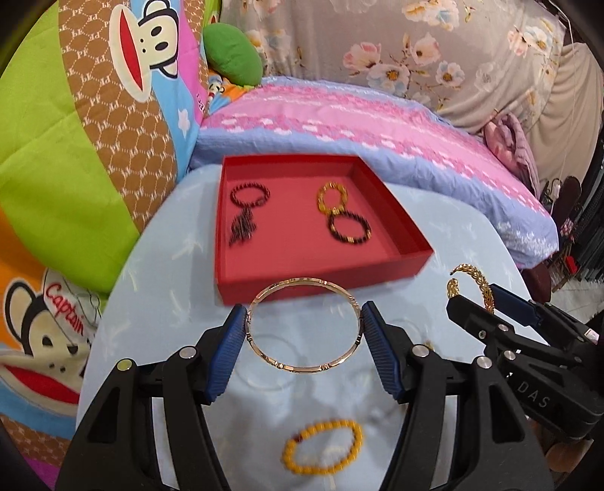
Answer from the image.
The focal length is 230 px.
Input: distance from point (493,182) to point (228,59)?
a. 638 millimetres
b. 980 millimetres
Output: b.
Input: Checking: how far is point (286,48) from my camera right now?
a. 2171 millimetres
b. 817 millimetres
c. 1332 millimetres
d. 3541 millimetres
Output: b.
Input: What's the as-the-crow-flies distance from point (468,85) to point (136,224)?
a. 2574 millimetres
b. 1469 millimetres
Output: b.
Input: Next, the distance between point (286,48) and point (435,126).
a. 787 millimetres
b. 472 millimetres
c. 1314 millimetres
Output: a.
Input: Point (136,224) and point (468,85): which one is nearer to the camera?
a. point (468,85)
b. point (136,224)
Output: b.
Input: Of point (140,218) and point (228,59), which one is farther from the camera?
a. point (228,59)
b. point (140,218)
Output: a.
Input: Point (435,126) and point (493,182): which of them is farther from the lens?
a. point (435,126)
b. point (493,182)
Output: a.
